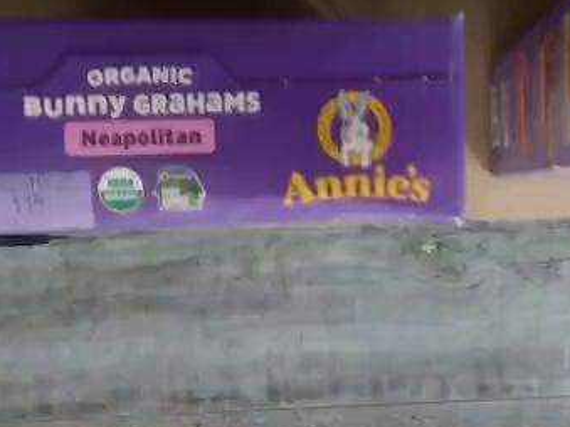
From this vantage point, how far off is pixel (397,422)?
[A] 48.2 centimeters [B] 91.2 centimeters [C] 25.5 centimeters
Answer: A
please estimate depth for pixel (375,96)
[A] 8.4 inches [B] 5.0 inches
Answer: A
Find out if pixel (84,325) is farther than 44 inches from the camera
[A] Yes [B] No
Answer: B
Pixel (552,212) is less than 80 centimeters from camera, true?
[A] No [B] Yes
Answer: B
